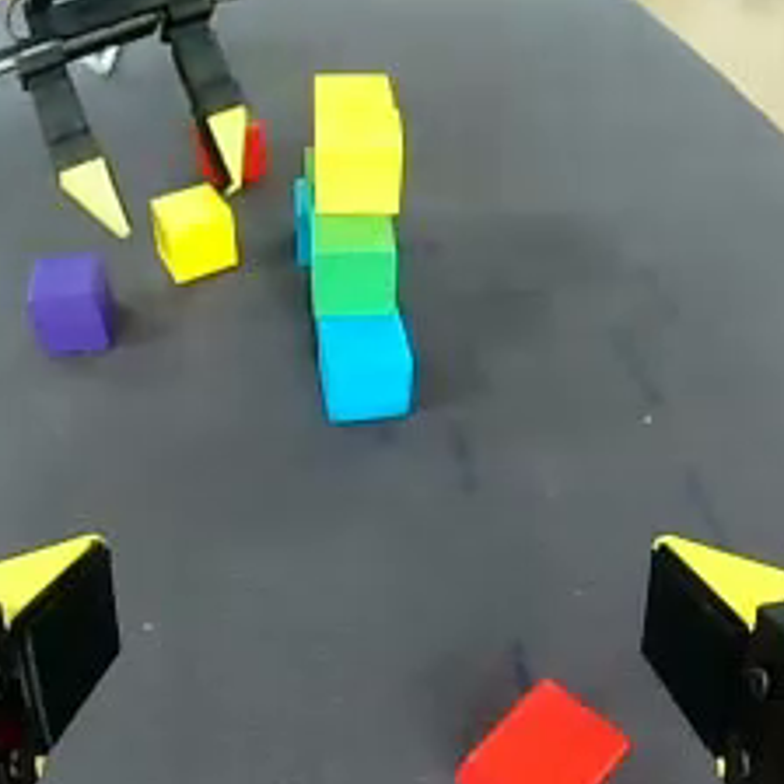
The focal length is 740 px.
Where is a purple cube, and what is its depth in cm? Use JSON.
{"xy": [71, 295], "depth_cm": 27.2}
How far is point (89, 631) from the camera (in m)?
0.089
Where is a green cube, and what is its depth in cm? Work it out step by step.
Pixel: (351, 253)
Endpoints: (353, 218), (353, 313)
Apparent size = 313 - 218 = 95 px
Actual size ≈ 3.4 cm
Distance from the camera = focal length * actual size / apparent size = 740 * 3.4 / 95 = 26.5 cm
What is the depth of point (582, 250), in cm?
36.3
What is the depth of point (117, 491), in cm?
24.0
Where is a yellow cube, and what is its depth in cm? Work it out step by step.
Pixel: (194, 229)
Endpoints: (181, 190), (208, 273)
Apparent size = sqrt((208 - 181)^2 + (273 - 190)^2) = 87 px
Actual size ≈ 4.0 cm
Distance from the camera = focal length * actual size / apparent size = 740 * 4.0 / 87 = 34.0 cm
